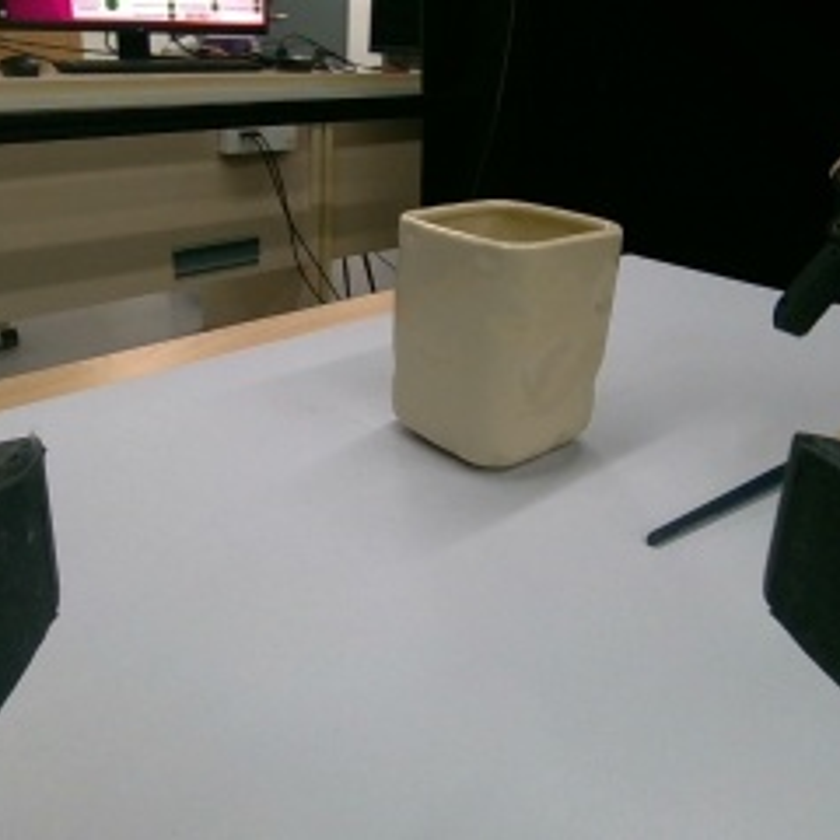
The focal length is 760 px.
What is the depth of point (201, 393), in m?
0.436
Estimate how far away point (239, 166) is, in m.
1.562
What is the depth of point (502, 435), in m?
0.339
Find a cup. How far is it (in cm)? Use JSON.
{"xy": [509, 264], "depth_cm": 30.4}
